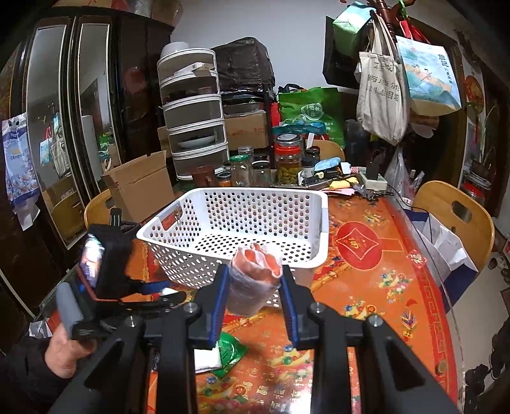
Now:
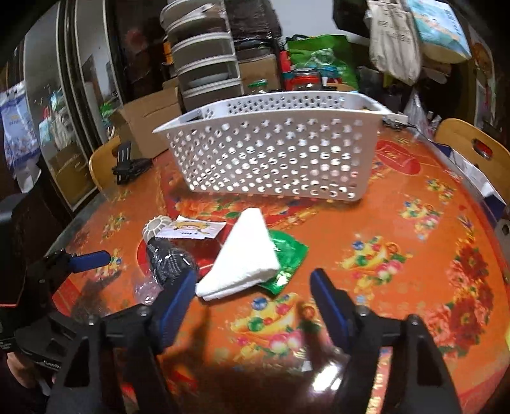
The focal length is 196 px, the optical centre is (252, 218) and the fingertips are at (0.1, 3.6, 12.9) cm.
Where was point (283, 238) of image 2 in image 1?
[229, 341]
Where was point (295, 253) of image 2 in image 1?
[237, 352]
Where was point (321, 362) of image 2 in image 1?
out of view
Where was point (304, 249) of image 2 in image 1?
[244, 350]
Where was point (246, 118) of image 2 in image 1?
[204, 256]
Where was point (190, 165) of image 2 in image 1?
[167, 266]
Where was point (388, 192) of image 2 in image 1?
[333, 295]
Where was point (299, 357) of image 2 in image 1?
out of view
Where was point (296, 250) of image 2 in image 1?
[238, 351]
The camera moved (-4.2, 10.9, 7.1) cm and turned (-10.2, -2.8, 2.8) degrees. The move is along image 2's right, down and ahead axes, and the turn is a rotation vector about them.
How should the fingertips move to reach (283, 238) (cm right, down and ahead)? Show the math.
In image 1: (229, 341)
Lens distortion: too large to triangulate
Estimated depth ~ 19.2 cm
Right of the camera = (x - centre x) * depth / focal length = (283 - 252) * 19.2 / 196 = 3.0 cm
Down from the camera = (y - centre y) * depth / focal length = (238 - 218) * 19.2 / 196 = 2.0 cm
From the fingertips = (right, down, depth) - fingertips = (3.0, 2.0, 19.2) - (0.1, 3.6, 12.9) = (2.9, -1.6, 6.3) cm
Would closing now pinch that exact spot? no
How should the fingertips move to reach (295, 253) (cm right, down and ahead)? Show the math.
In image 1: (237, 352)
Lens distortion: too large to triangulate
Estimated depth ~ 18.2 cm
Right of the camera = (x - centre x) * depth / focal length = (295 - 252) * 18.2 / 196 = 4.0 cm
Down from the camera = (y - centre y) * depth / focal length = (253 - 218) * 18.2 / 196 = 3.2 cm
From the fingertips = (right, down, depth) - fingertips = (4.0, 3.2, 18.2) - (0.1, 3.6, 12.9) = (3.9, -0.4, 5.3) cm
Would closing now pinch that exact spot? no
